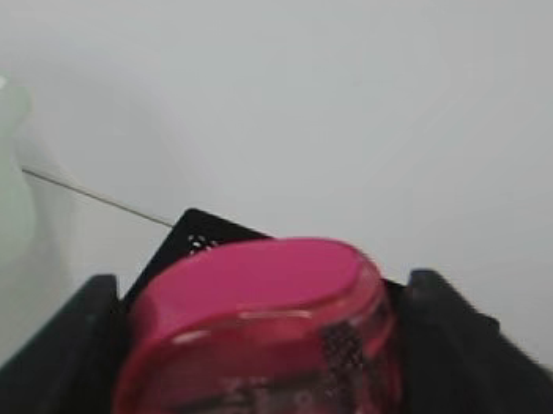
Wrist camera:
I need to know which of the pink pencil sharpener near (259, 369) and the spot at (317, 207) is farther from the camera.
the spot at (317, 207)
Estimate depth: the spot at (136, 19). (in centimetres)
approximately 41.3 centimetres
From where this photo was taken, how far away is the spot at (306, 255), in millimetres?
approximately 109 millimetres
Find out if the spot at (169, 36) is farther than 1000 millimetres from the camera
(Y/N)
N
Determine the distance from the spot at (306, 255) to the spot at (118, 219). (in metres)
approximately 0.223 metres
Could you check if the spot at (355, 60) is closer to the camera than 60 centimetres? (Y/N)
Y
